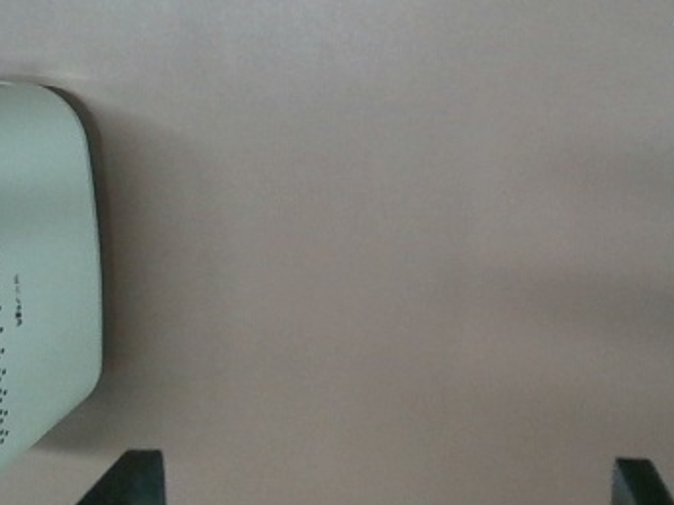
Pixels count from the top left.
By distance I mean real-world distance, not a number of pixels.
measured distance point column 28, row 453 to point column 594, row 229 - 0.486 m
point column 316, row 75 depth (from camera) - 0.543 m
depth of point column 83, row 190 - 0.559 m
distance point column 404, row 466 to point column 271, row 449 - 0.106 m
